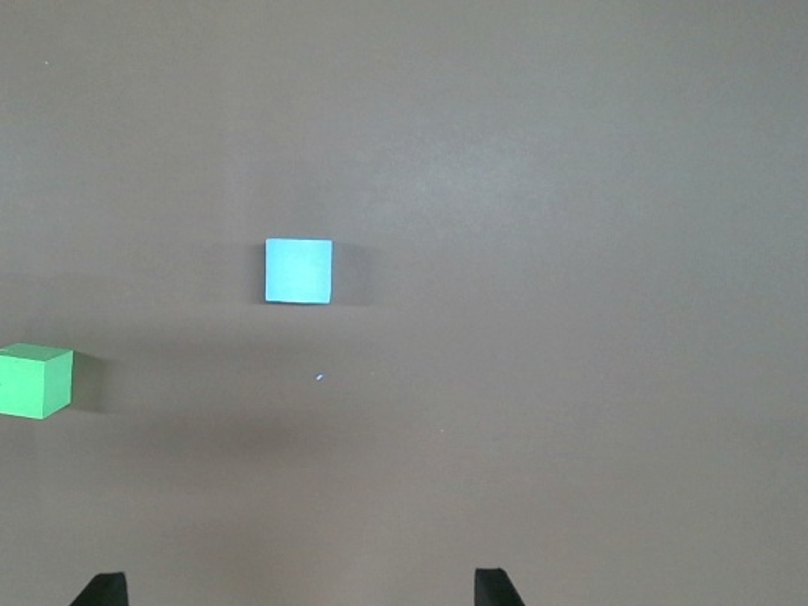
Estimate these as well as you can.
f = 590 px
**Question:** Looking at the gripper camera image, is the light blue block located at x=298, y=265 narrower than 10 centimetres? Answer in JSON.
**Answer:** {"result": true}

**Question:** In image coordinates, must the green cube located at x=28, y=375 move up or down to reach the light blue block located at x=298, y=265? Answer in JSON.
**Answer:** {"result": "up"}

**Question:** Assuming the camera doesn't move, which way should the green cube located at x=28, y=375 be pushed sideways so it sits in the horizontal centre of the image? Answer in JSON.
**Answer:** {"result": "right"}

